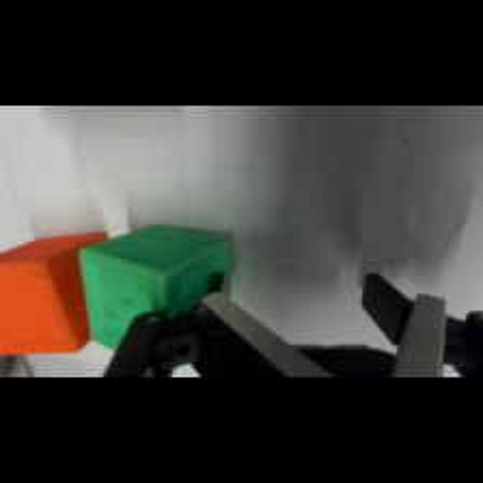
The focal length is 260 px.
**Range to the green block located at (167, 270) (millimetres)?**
109 mm.

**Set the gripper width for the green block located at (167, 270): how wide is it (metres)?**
0.073 m.

